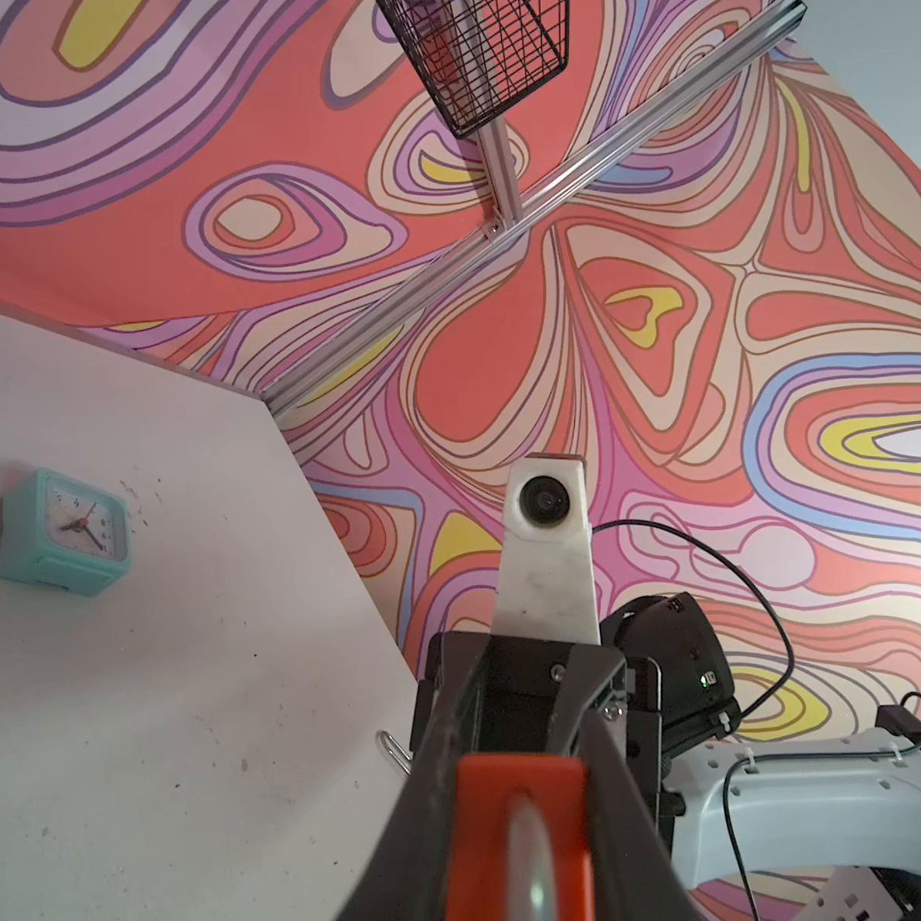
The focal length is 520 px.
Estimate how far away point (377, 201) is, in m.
0.621
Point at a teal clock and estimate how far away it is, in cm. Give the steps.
Position in the image: (64, 523)
Opposite edges: (55, 585), (76, 481)
Size in the image = sqrt((76 - 55)^2 + (585 - 481)^2) = 106 px
True size ≈ 6.4 cm
Distance = focal length * true size / size in the image = 520 * 6.4 / 106 = 31.4 cm
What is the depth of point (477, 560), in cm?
74.6
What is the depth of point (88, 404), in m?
0.439
